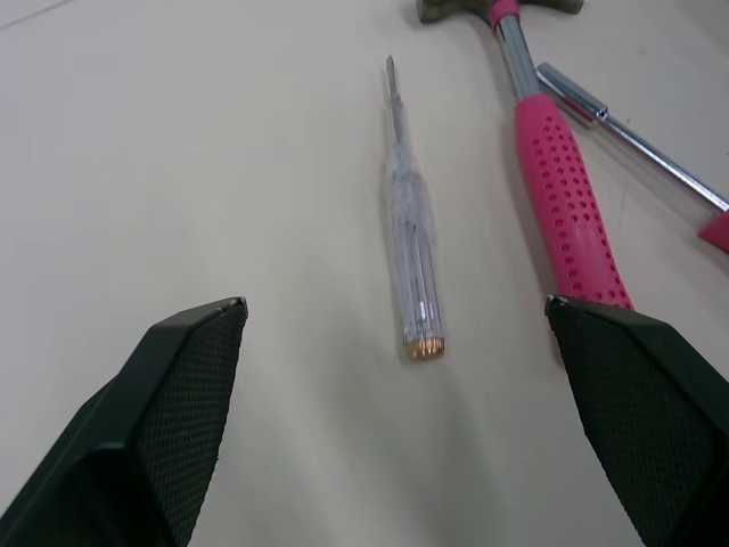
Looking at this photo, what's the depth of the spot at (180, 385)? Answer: 2.6 inches.
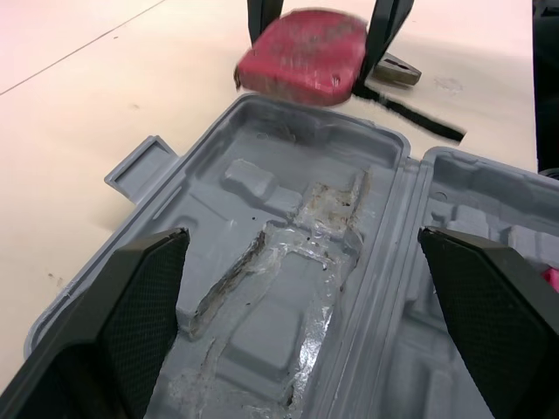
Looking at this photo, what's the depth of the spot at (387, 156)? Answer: 8.8 inches.
